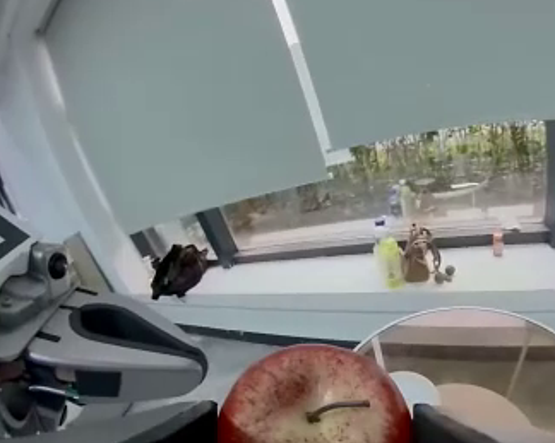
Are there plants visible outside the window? Yes, there are.
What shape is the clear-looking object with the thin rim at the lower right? Its rim looks rounded, like part of a circle or oval.
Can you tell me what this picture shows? A robot gripper holds a red apple in front of a window with partly lowered blinds, with a few items on the sill and greenery outside.
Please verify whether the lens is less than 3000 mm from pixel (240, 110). Yep
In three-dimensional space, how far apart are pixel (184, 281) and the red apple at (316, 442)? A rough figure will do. About 1670 mm
